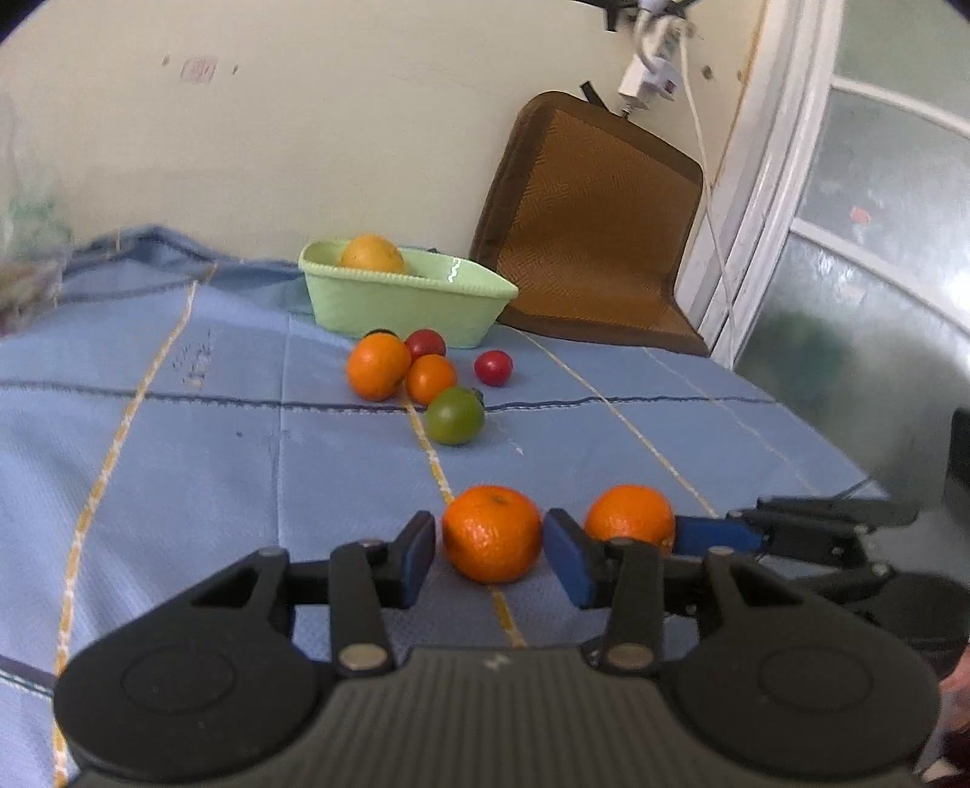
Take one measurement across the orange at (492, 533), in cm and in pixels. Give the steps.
True span ≈ 3.6 cm
Endpoints: (492, 485), (492, 585)
Span in pixels = 585 − 485 = 100 px
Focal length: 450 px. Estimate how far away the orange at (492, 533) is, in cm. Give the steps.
Depth = focal length × true span / span in pixels = 450 × 3.6 / 100 = 16.2 cm
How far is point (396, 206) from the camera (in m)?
0.454
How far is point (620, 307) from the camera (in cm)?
60.5
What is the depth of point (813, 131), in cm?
47.0
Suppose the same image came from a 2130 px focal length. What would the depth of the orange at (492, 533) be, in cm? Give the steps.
Depth = focal length × true span / span in pixels = 2130 × 3.6 / 100 = 76.7 cm
